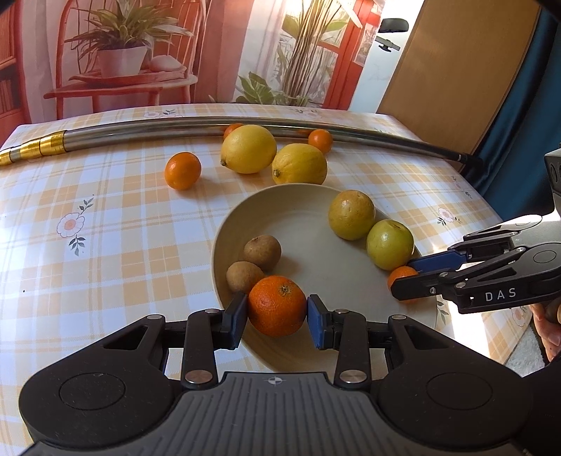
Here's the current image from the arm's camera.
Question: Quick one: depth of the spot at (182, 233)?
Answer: I'd say 9 in.

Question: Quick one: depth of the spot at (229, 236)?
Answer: I'd say 8 in.

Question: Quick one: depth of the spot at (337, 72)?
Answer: I'd say 27 in.

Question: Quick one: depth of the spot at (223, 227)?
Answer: I'd say 8 in.

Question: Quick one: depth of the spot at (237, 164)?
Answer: I'd say 10 in.

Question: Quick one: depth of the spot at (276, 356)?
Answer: I'd say 6 in.

